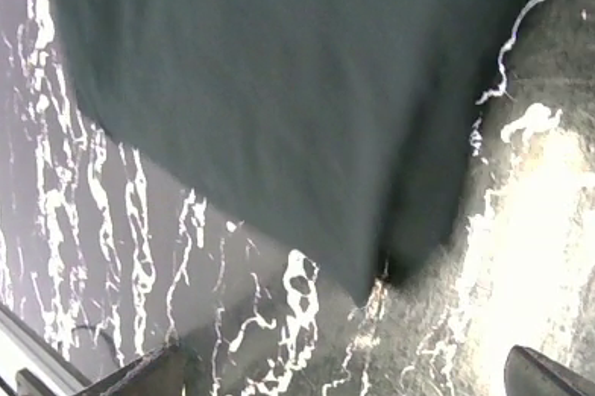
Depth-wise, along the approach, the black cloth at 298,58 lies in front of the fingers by 187 millimetres.
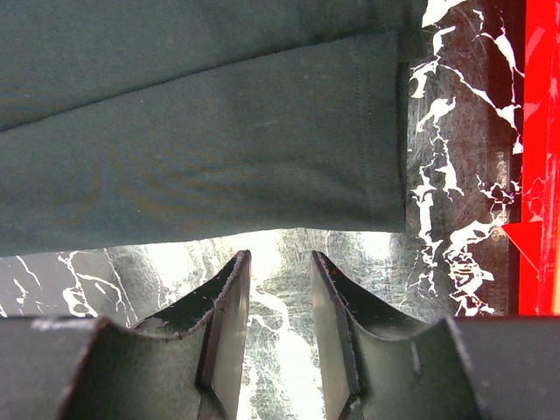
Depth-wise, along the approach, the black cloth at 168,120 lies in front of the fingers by 101 millimetres.
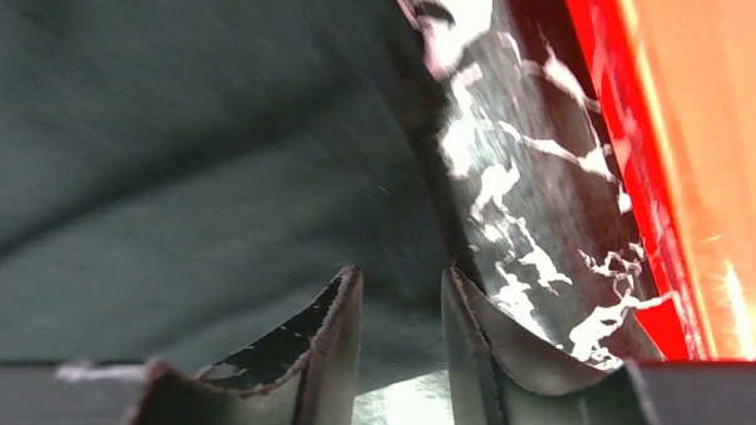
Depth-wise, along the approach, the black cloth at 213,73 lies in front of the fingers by 44 millimetres.
